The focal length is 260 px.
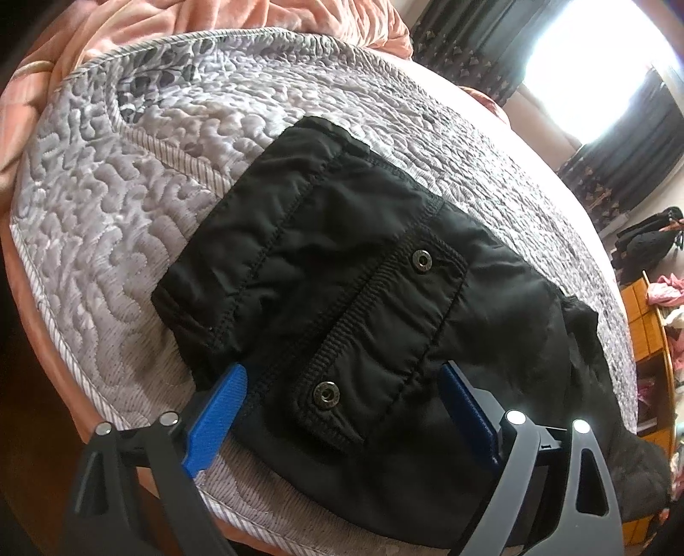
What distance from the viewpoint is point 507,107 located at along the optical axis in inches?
76.78

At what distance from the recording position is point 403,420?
0.108m

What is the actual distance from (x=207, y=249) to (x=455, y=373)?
0.404 ft

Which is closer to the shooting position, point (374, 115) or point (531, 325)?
point (531, 325)

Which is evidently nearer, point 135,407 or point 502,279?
point 135,407

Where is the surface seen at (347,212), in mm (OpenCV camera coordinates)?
(3, -40, 131)

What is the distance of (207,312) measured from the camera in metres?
0.101

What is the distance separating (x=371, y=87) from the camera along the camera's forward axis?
32.7 cm

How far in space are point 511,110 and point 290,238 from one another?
331.9 cm

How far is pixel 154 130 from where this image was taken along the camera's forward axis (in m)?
0.158

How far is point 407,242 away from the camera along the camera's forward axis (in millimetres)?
133

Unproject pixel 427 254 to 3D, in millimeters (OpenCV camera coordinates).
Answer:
(46, -19, 134)

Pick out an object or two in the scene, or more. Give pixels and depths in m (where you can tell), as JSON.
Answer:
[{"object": "black pants", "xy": [342, 278], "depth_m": 0.123}, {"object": "grey quilted bedspread", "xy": [128, 180]}, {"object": "pink blanket", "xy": [107, 25]}]

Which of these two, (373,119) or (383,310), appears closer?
(383,310)

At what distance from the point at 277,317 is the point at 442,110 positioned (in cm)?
56.7

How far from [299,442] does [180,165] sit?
0.658 ft

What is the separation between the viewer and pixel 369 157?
14.8 cm

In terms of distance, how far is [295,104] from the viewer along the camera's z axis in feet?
0.745
